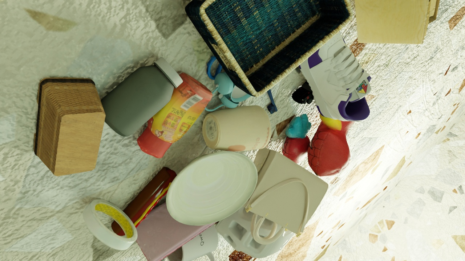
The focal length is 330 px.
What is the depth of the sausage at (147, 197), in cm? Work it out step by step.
Opposite edges: (172, 170), (114, 232)
Real size across the view ≈ 15.4 cm
Size in the image = √((172 - 114)² + (232 - 170)²) = 85 px
Depth = focal length × real size / size in the image = 330 × 15.4 / 85 = 59.8 cm
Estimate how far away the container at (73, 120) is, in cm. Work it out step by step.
Opposite edges: (68, 77), (68, 174)
Real size across the view ≈ 11.8 cm
Size in the image = 174 - 77 = 97 px
Depth = focal length × real size / size in the image = 330 × 11.8 / 97 = 40.1 cm
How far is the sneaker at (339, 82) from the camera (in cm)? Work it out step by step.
Opposite edges: (316, 50), (364, 119)
Real size across the view ≈ 16.2 cm
Size in the image = √((364 - 316)² + (119 - 50)²) = 84 px
Depth = focal length × real size / size in the image = 330 × 16.2 / 84 = 63.6 cm
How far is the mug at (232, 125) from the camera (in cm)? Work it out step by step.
Opposite edges: (202, 133), (270, 124)
Real size across the view ≈ 12.7 cm
Size in the image = √((270 - 202)² + (133 - 124)²) = 69 px
Depth = focal length × real size / size in the image = 330 × 12.7 / 69 = 60.7 cm
